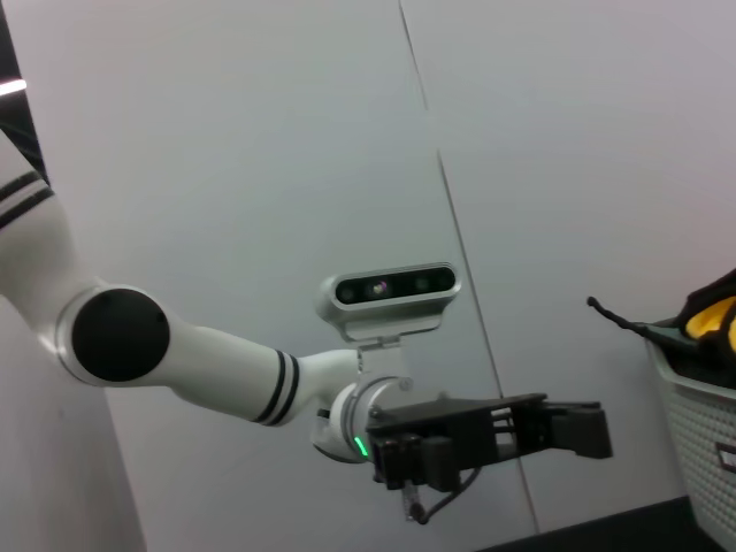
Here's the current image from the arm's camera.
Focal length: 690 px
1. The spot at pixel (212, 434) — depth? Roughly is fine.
about 72 centimeters
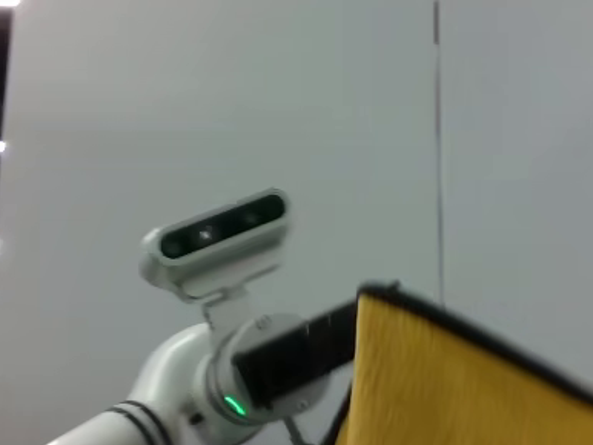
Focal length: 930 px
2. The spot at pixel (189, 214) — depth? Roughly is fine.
about 83 centimeters
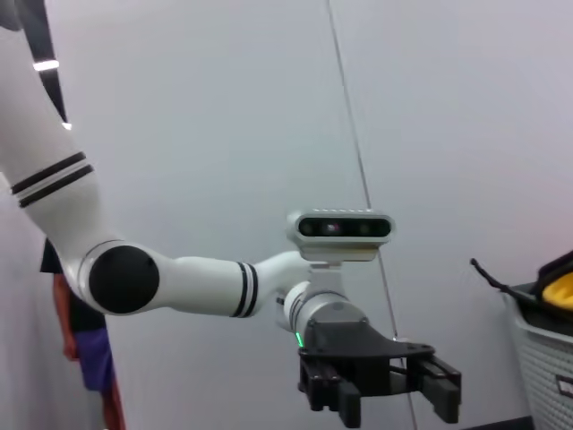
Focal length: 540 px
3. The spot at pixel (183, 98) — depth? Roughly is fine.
about 76 centimeters
